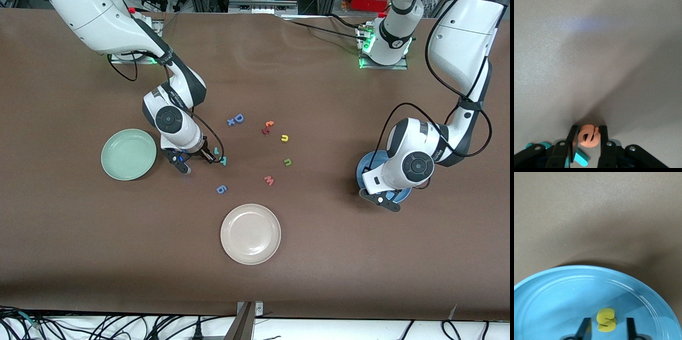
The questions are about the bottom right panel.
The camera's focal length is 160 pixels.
Question: how much do i slide the jaws over and up or down so they're lined up on the blue plate at (533, 305)
Give it in mm. A rough figure will do.
Answer: left by 78 / up by 20

